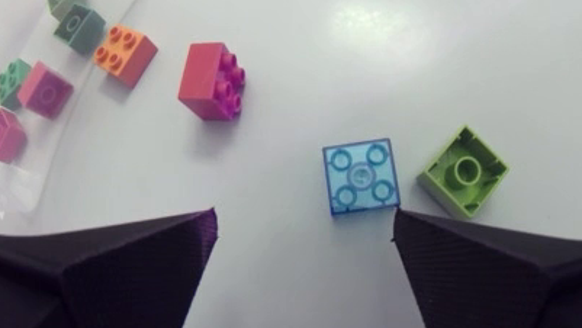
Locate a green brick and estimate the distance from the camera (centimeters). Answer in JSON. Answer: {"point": [463, 171], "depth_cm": 14}
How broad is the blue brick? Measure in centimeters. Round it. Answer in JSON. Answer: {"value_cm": 3}
